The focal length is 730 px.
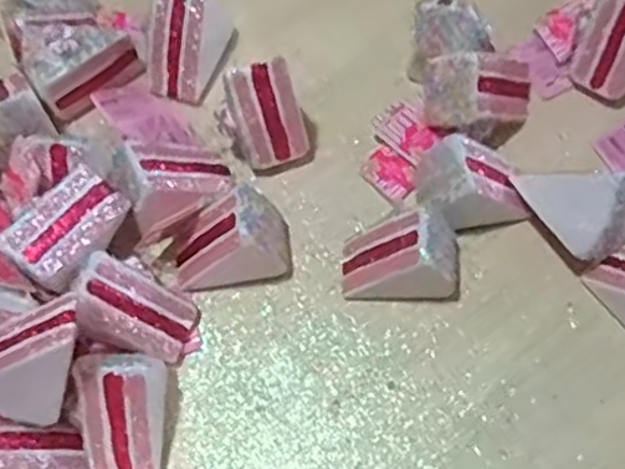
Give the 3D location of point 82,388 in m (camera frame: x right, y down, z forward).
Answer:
(-0.157, 0.108, 0.504)

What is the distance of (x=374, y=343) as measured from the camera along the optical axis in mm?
561

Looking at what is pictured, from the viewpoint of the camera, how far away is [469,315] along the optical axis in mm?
563

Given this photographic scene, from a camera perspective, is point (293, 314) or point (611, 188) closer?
point (611, 188)

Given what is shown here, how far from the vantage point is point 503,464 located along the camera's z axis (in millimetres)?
505

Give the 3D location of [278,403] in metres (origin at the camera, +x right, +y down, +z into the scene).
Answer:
(-0.025, 0.131, 0.548)

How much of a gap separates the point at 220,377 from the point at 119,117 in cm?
23.5

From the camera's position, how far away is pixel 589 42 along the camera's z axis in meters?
0.605

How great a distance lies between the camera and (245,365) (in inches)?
22.09

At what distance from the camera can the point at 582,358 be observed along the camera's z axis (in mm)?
535

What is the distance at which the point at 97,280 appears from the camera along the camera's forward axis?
53.4cm

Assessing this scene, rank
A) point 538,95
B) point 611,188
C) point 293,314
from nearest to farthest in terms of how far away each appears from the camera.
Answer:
point 611,188 → point 293,314 → point 538,95

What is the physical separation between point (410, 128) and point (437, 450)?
271mm

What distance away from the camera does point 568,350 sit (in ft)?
1.770

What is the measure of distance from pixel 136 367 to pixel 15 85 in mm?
281

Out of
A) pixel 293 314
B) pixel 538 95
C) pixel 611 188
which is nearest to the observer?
pixel 611 188

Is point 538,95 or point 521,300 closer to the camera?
point 521,300

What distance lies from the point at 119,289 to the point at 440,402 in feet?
0.823

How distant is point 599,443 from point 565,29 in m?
0.367

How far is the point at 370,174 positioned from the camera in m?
0.624

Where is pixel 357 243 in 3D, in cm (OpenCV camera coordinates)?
(3.7, 1.0, 58.2)

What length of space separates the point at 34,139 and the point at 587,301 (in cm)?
44.3

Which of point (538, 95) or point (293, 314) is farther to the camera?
point (538, 95)
